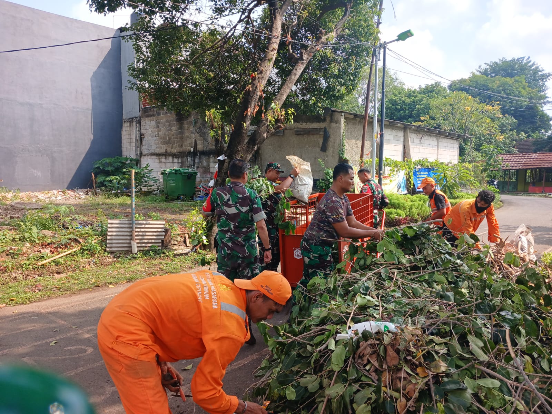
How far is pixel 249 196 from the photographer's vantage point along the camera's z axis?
4145 millimetres

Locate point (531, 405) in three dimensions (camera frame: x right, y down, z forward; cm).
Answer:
(146, 113, 224)

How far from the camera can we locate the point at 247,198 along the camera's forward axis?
13.5 feet

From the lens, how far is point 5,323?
4855mm

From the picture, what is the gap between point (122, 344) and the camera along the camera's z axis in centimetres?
192

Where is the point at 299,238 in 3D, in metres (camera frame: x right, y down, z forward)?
(0.30, 0.40, 4.95)

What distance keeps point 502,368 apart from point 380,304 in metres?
0.81

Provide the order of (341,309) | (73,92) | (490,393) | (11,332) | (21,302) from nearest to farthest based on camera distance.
(490,393) < (341,309) < (11,332) < (21,302) < (73,92)

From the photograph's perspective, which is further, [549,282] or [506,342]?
[549,282]

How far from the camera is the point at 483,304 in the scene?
3043 mm

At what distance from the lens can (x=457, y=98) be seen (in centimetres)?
3045

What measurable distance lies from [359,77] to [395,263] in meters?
13.8

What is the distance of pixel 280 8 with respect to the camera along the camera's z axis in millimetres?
10250

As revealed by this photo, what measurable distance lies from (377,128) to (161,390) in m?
16.6

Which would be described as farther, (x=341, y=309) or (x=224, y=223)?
(x=224, y=223)

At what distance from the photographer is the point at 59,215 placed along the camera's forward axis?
29.1 feet

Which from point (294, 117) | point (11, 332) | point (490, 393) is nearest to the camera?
point (490, 393)

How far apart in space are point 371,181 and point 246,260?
3.76 meters

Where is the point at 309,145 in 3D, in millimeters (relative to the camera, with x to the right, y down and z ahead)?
(1305, -2375, 15297)

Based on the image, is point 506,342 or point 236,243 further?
point 236,243

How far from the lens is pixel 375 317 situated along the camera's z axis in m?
2.71

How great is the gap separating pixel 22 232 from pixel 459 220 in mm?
7808

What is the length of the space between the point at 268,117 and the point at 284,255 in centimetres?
499
